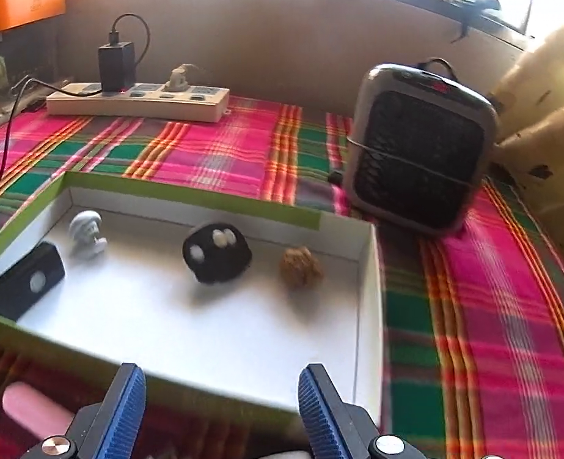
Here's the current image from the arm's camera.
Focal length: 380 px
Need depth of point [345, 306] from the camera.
240 mm
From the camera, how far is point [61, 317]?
195 mm
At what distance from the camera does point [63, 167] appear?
333 mm
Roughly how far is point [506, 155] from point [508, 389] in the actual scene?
389 mm
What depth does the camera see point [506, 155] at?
480 mm
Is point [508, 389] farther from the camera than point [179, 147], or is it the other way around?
point [179, 147]
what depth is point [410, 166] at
290 mm
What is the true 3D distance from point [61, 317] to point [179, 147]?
238 mm
